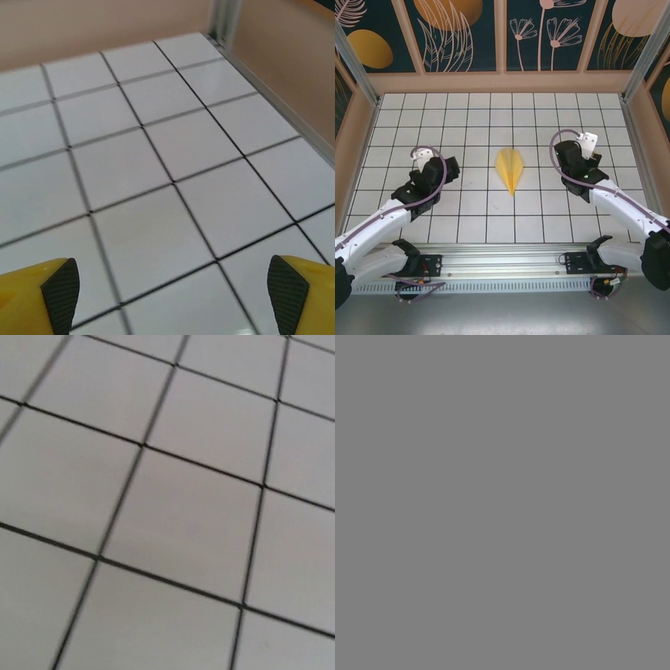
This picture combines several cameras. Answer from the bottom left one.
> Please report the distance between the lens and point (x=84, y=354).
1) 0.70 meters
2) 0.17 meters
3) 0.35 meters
3
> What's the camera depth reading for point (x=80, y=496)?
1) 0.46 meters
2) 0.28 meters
2
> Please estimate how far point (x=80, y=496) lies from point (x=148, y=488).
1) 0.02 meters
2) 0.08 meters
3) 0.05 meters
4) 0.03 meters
3
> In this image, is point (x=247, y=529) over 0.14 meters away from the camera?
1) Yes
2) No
1
